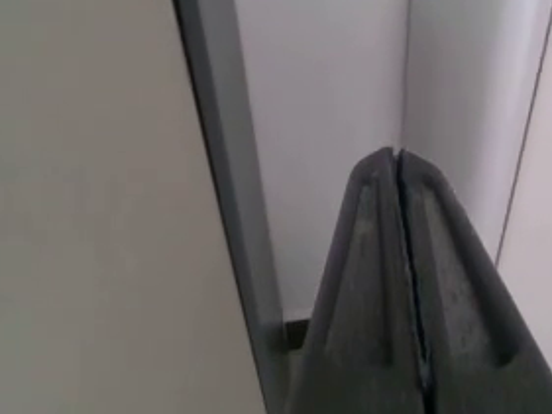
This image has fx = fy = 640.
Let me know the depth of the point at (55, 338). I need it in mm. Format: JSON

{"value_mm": 508}

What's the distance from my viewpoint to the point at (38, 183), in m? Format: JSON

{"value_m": 0.407}

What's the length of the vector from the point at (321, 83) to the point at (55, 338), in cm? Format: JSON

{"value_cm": 36.1}

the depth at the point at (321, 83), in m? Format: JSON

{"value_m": 0.682}

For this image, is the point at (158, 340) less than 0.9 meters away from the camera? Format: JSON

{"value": true}

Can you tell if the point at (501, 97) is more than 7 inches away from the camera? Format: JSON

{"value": true}

